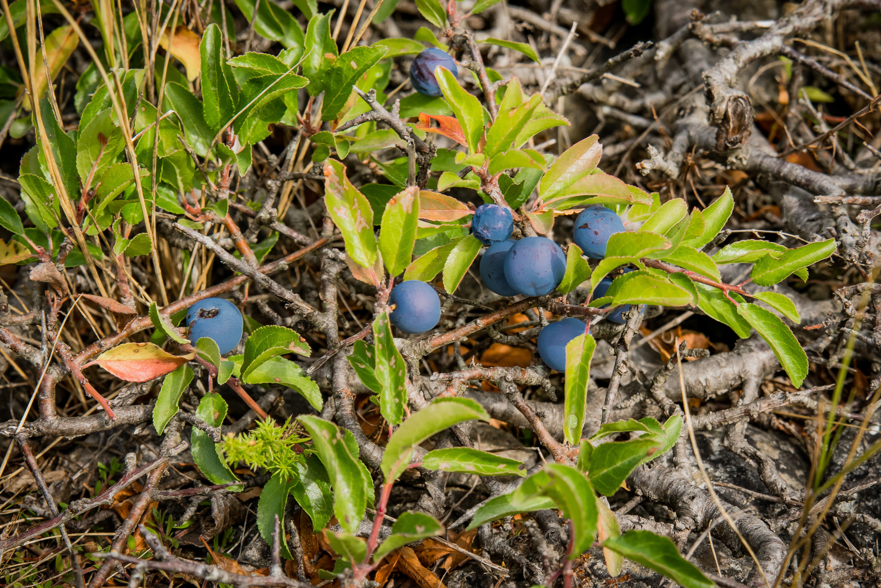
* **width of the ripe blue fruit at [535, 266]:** 0.013 m
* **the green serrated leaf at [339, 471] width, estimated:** 0.013 m
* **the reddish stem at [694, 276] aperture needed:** 0.002 m
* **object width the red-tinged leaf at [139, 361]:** 0.009 m
